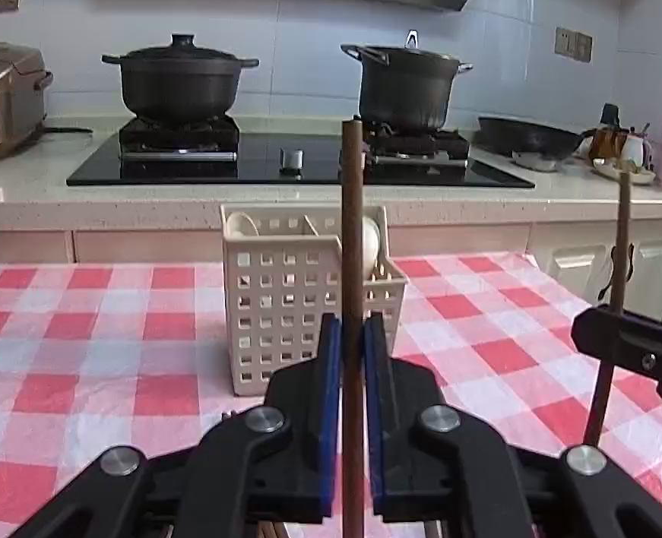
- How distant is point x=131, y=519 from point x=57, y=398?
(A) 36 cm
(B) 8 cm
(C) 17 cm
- A
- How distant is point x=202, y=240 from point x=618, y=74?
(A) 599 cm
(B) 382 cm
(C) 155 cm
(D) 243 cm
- C
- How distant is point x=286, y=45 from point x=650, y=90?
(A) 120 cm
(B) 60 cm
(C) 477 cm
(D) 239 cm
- A
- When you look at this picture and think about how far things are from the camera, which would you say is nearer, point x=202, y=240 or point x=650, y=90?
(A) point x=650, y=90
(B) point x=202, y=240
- B
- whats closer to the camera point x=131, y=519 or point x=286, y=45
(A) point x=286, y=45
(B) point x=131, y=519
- B
